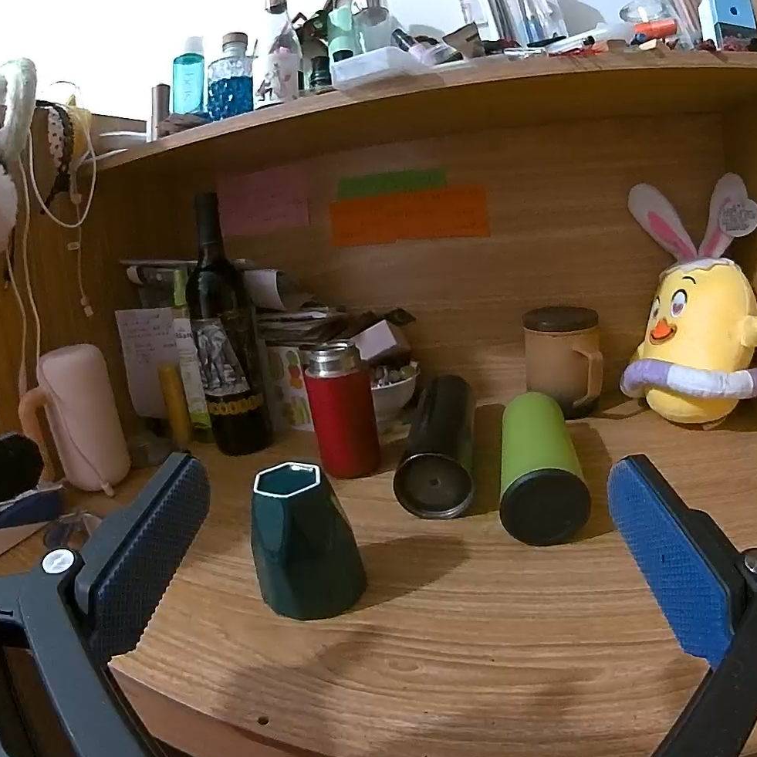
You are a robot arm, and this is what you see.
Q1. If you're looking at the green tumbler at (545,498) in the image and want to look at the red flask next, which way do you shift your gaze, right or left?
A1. left

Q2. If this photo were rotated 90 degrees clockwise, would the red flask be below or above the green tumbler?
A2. above

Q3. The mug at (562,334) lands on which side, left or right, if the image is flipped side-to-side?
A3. left

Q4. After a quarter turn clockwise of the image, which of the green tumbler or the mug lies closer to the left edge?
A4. the green tumbler

